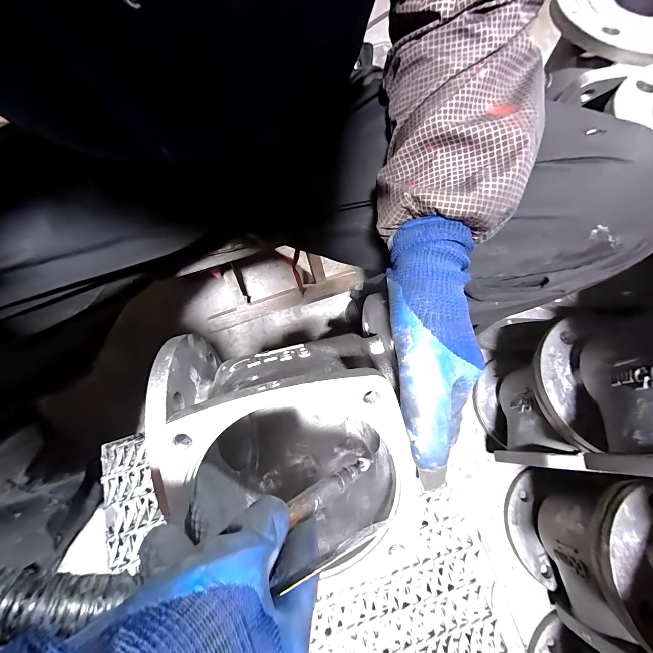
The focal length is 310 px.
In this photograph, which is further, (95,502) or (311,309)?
(311,309)

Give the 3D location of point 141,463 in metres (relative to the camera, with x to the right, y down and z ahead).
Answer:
(-0.218, 0.161, 0.368)

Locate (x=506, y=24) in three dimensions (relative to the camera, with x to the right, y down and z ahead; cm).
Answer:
(11.7, -19.6, 20.2)

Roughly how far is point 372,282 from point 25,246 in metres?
0.413

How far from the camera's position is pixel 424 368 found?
194 millimetres

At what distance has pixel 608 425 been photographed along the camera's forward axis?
12.43 inches

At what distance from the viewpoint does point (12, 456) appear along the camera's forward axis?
0.271 metres

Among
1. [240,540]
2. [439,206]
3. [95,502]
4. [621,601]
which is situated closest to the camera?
[240,540]

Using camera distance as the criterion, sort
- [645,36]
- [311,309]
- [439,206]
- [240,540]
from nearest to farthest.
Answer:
[240,540], [439,206], [645,36], [311,309]

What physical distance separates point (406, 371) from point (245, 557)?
0.415ft

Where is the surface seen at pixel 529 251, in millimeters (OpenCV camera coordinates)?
(159, -58, 245)

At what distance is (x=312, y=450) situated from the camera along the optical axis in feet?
1.049

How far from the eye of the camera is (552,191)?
0.221 metres

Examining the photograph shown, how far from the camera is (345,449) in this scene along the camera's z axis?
1.027 feet

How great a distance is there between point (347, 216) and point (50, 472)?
0.420m

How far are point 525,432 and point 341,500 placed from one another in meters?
0.324

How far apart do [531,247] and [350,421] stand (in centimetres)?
23.4

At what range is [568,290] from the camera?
25.3 cm

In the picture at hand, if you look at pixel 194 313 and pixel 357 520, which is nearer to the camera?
pixel 357 520

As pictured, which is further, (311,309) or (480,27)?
(311,309)

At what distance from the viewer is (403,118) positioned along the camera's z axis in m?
0.234

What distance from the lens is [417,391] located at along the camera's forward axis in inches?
7.60

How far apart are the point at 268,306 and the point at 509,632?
0.558m
